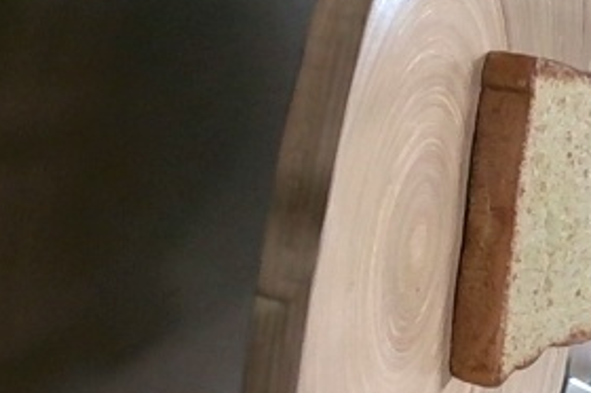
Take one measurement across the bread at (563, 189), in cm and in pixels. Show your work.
Actual size ≈ 10.2 cm
Opposite edges: (543, 350), (579, 73)
Size in pixels = √((579 − 543)² + (350 − 73)²) = 279 px
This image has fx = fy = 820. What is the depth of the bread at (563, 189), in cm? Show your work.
Depth = focal length × actual size / size in pixels = 820 × 10.2 / 279 = 30.0 cm
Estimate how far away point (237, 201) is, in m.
0.258
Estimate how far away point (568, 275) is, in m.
0.309
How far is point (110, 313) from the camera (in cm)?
21.0
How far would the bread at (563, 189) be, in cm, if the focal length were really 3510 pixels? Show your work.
Depth = focal length × actual size / size in pixels = 3510 × 10.2 / 279 = 128.3 cm
